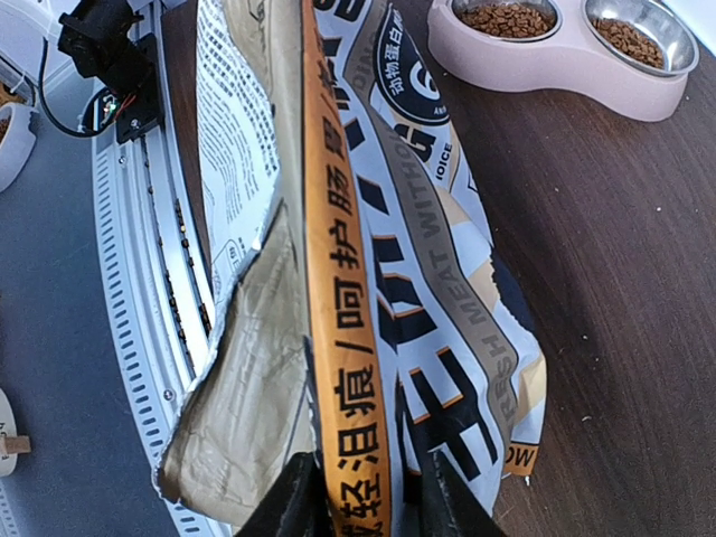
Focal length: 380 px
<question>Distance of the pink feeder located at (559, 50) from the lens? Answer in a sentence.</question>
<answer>The depth of the pink feeder located at (559, 50) is 28.6 cm.</answer>
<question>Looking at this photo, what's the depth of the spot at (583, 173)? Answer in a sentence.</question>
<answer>The spot at (583, 173) appears at a camera distance of 30.3 cm.</answer>
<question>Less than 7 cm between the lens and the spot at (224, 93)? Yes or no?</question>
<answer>No</answer>
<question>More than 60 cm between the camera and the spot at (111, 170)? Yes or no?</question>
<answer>No</answer>
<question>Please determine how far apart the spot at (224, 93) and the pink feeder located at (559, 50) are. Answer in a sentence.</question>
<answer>The spot at (224, 93) and the pink feeder located at (559, 50) sit about 31.1 cm from each other.</answer>
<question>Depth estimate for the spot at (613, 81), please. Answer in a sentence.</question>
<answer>Looking through the camera, the spot at (613, 81) is about 28.6 cm away.</answer>
